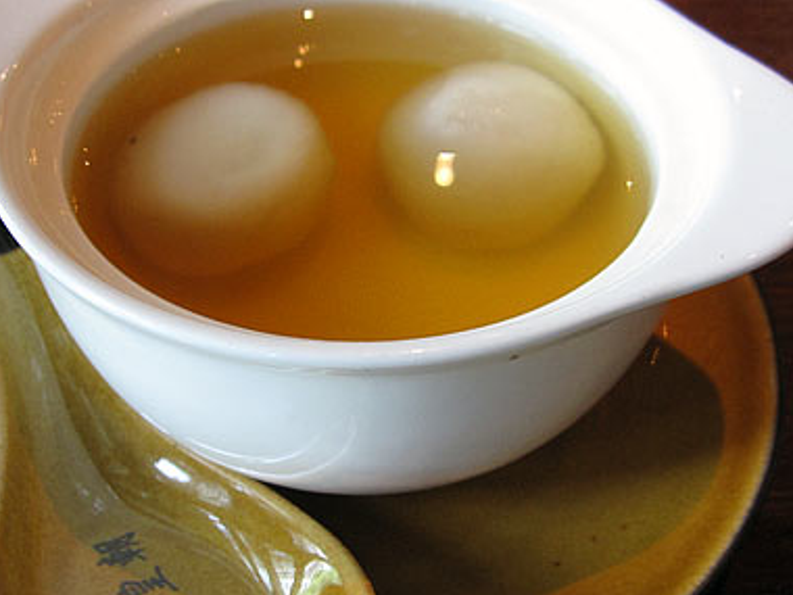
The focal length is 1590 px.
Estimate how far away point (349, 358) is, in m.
0.210
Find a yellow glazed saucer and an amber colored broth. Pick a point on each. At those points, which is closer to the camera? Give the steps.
Yellow glazed saucer: pixel (476, 541), depth ≈ 25.3 cm
Amber colored broth: pixel (359, 213), depth ≈ 29.0 cm
Compare the depths: 25.3 < 29.0
Answer: yellow glazed saucer
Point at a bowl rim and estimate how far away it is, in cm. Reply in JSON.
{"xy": [347, 351], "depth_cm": 21.1}
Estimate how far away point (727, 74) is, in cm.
24.6
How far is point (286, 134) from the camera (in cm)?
28.8
